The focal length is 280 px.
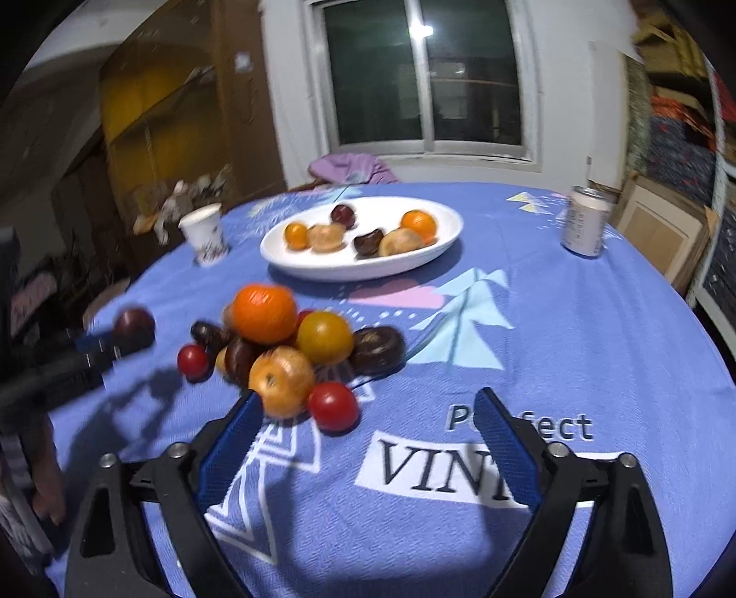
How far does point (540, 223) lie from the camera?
399 mm

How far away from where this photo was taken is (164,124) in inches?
46.01

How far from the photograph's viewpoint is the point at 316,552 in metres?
0.102

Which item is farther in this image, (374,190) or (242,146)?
(242,146)

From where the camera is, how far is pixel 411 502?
12.2 cm

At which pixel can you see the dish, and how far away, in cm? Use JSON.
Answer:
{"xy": [359, 267], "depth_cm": 25.5}

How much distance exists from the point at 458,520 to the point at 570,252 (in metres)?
0.373

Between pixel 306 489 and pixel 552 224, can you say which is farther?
pixel 552 224

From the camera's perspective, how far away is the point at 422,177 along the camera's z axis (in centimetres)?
133.3

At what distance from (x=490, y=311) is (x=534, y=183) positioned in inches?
53.55

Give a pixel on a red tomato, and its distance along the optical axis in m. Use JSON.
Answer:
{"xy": [334, 406], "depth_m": 0.153}

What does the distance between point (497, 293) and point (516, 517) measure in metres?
0.195

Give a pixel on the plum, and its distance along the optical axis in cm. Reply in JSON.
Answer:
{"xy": [135, 324], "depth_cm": 15.3}

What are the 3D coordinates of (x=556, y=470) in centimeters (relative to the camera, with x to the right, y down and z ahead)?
(5.2, 4.4, 5.7)

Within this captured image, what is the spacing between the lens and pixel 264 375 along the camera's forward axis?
16.3 cm

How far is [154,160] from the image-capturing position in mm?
1339

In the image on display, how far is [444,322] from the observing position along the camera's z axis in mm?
226

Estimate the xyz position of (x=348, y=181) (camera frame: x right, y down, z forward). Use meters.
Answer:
(-0.090, -0.573, 1.129)

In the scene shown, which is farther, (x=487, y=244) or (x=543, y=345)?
(x=487, y=244)

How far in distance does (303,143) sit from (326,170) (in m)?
0.387
